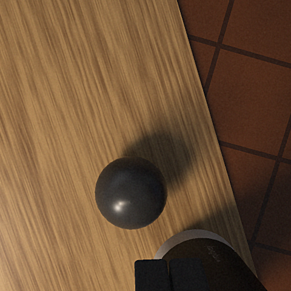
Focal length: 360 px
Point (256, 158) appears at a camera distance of 0.22 m.
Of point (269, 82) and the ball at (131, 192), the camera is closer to the ball at (131, 192).
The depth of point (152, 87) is 0.21 m.
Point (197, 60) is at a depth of 0.21 m.
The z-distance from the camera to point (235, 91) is 0.22 m.
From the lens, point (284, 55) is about 0.22 m away.
